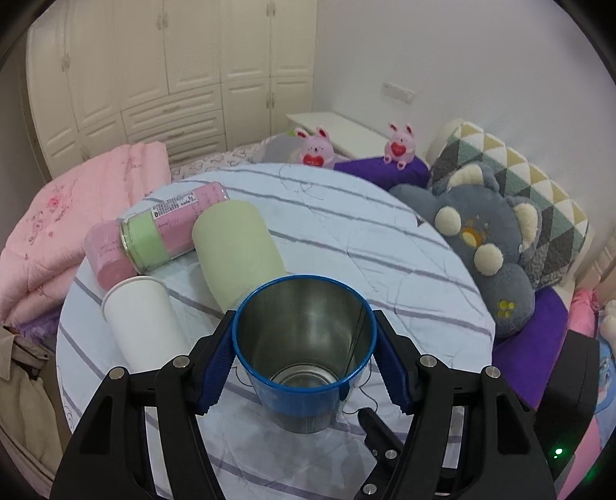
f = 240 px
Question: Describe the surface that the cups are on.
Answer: They are on a round white table with a grey, marble-like vein pattern.

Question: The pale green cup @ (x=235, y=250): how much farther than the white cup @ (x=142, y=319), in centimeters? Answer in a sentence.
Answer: How much farther the pale green cup @ (x=235, y=250) is than the white cup @ (x=142, y=319) from the camera: 4.6 cm.

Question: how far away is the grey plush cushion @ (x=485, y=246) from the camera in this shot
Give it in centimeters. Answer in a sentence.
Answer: The grey plush cushion @ (x=485, y=246) sits 53.9 cm from the camera.

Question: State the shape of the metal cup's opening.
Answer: Round

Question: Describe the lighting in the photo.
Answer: Soft, slightly dim indoor light

